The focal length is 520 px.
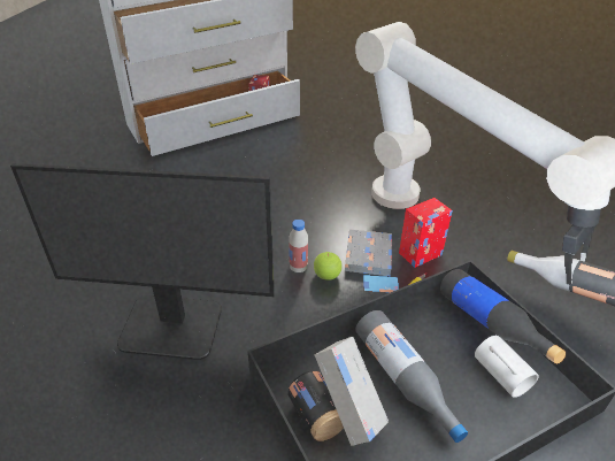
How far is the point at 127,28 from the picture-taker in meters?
1.55

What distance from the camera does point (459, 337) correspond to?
124.6 centimetres

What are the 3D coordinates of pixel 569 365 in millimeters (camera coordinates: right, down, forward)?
(541, 277, 1155)

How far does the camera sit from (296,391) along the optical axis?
3.452 ft

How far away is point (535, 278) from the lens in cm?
139.6

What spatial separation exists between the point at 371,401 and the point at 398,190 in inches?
28.74

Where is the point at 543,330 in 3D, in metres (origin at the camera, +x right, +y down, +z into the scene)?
(0.505, 0.213, 1.189)

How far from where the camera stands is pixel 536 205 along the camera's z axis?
1629 mm

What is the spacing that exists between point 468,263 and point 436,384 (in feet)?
1.21

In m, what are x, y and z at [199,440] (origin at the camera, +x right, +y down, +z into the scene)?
(-0.214, 0.412, 1.041)

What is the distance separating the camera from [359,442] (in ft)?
3.23

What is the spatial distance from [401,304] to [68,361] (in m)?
0.79

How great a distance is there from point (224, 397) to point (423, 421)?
40.6 cm

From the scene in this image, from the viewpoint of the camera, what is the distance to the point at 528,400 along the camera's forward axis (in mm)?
1130

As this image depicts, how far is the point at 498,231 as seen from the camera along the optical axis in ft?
5.03

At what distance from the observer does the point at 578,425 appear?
1.09m
